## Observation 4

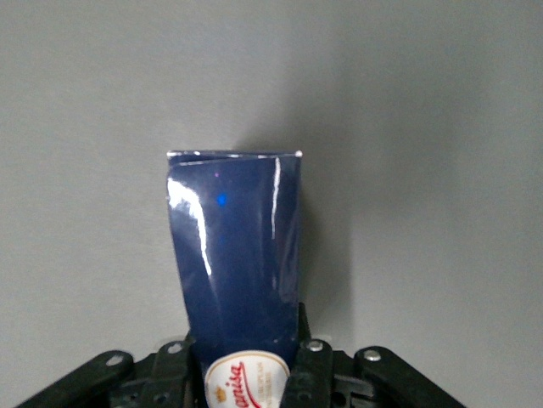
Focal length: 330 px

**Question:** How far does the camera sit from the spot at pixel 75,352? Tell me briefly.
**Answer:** The depth of the spot at pixel 75,352 is 20.8 cm.

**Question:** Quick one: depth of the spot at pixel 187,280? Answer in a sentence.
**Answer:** The range from the camera to the spot at pixel 187,280 is 11.5 cm.

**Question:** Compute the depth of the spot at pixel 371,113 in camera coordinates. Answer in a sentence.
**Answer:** The spot at pixel 371,113 is at a depth of 18.7 cm.

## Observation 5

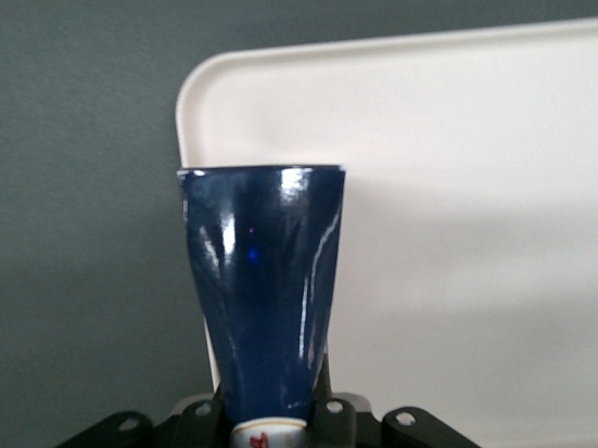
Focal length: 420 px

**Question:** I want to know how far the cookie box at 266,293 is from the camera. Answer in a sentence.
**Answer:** From the lens, the cookie box at 266,293 is about 11.4 cm away.

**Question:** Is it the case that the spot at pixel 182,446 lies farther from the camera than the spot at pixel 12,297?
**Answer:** No

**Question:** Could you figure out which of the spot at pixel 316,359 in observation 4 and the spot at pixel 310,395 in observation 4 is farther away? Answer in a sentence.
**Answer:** In terms of distance to the camera, between the spot at pixel 316,359 in observation 4 and the spot at pixel 310,395 in observation 4 the larger belongs to the spot at pixel 316,359 in observation 4.

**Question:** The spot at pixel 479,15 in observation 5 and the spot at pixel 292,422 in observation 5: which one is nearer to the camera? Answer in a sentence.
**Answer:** Between the spot at pixel 479,15 in observation 5 and the spot at pixel 292,422 in observation 5, the one closer to the camera is the spot at pixel 292,422 in observation 5.

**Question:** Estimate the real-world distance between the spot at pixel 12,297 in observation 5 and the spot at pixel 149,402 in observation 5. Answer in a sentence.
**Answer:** Measured in 3D, the distance from the spot at pixel 12,297 in observation 5 to the spot at pixel 149,402 in observation 5 is 10.0 cm.

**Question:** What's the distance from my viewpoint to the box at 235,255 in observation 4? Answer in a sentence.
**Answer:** In camera coordinates, the box at 235,255 in observation 4 has a depth of 11.0 cm.

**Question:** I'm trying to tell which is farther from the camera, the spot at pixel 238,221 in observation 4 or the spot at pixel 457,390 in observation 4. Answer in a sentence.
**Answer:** Comparing the spot at pixel 238,221 in observation 4 with the spot at pixel 457,390 in observation 4, the object at greater depth is the spot at pixel 457,390 in observation 4.

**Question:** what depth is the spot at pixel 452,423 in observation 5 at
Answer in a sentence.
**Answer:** Seen from the camera, the spot at pixel 452,423 in observation 5 lies at a depth of 25.4 cm.

